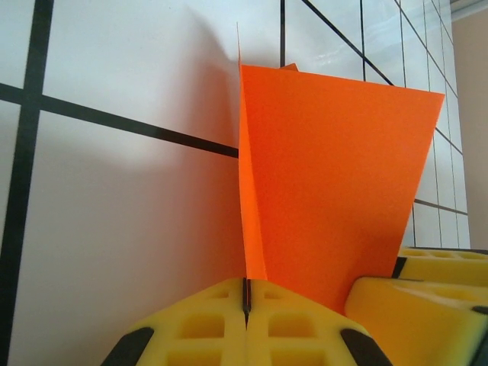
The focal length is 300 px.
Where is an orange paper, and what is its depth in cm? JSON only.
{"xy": [334, 148], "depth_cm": 10.3}
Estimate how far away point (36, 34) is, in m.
0.07
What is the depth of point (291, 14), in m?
0.16
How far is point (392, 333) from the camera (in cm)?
9.3
